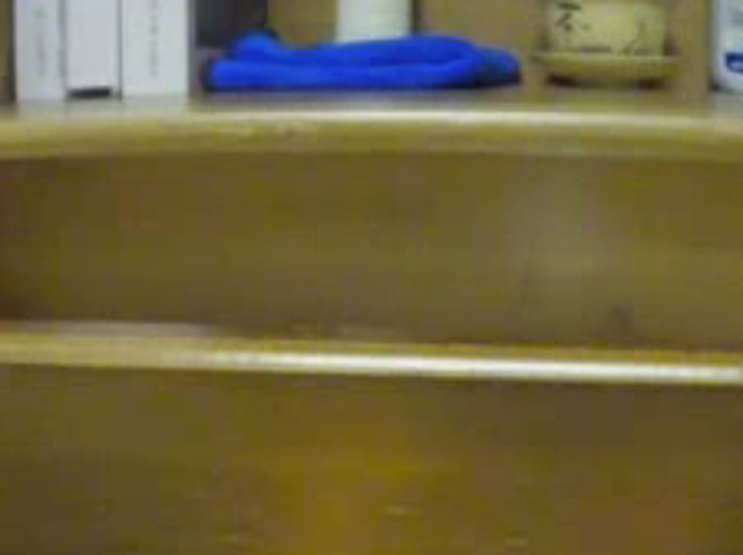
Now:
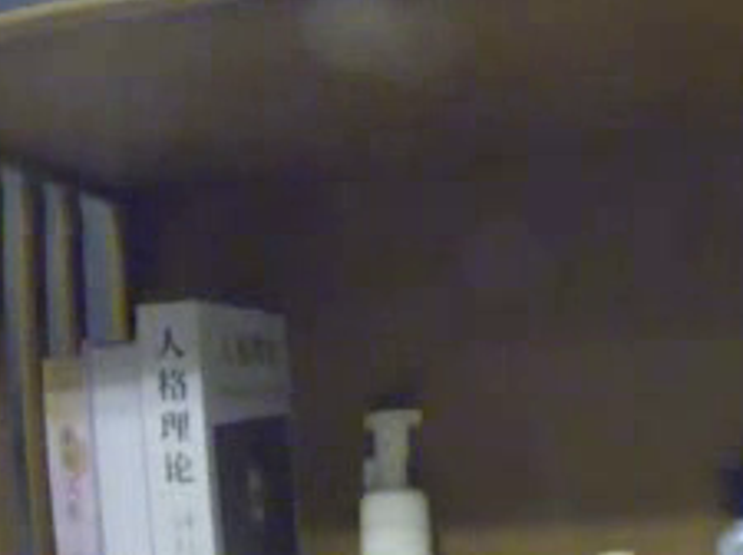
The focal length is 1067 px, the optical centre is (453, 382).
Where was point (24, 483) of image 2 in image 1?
out of view
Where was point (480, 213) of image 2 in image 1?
out of view
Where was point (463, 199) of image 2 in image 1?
out of view
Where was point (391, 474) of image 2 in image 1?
out of view
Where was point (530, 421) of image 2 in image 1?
out of view
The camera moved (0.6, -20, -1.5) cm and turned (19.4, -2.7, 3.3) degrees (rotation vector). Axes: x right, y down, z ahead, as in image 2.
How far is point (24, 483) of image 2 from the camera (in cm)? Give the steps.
Same point in image 1: out of view, so can't triangulate
Depth ≈ 56.2 cm
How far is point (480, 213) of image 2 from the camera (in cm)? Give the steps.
Same point in image 1: out of view, so can't triangulate
Depth ≈ 70.0 cm
